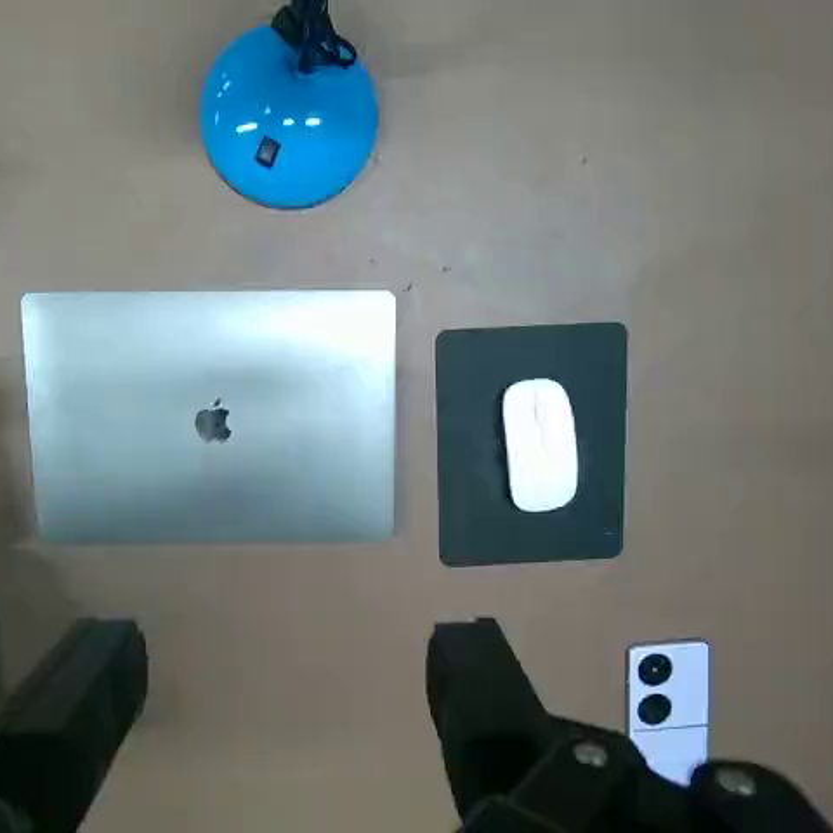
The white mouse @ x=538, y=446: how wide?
5.8 centimeters.
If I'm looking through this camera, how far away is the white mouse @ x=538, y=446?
55.1 centimeters.
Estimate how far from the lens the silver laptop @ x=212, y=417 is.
56.0 centimeters.
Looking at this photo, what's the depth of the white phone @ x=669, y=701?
61.3 centimeters.
